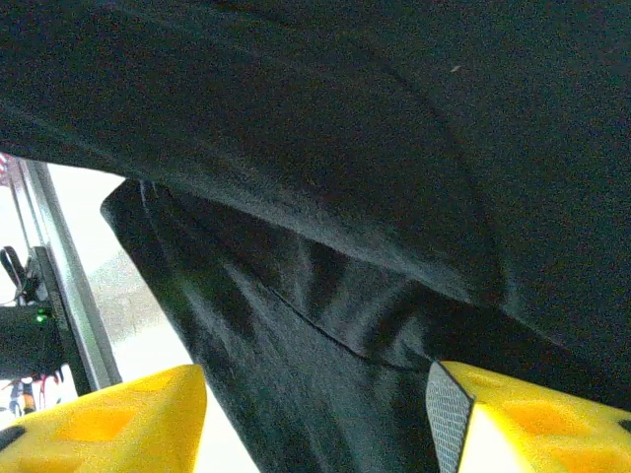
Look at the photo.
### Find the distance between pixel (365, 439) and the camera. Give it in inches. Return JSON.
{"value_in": 5.5}

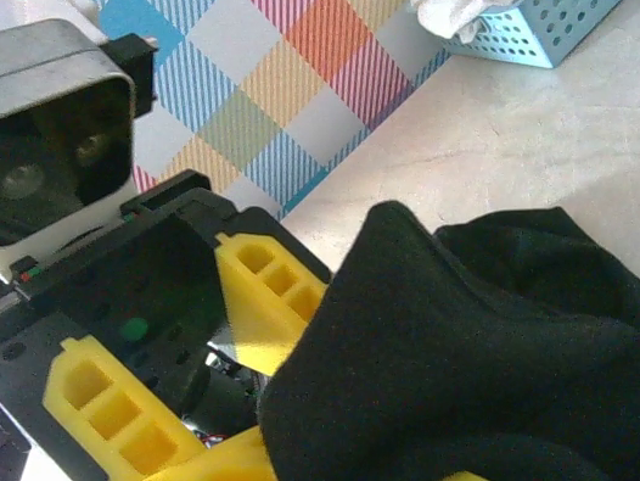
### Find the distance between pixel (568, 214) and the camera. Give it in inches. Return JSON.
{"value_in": 13.9}

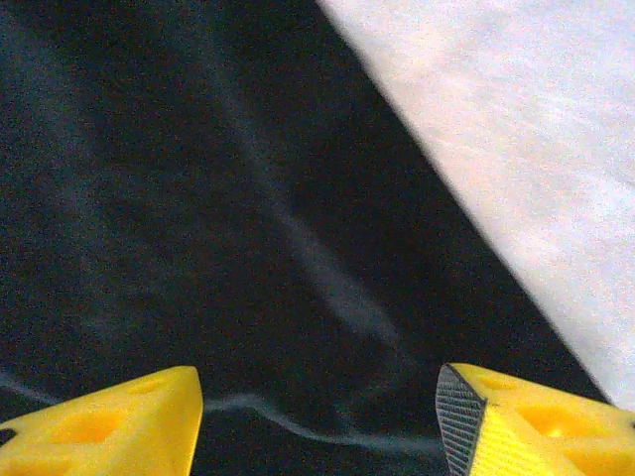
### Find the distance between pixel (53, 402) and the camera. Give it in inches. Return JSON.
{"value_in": 7.3}

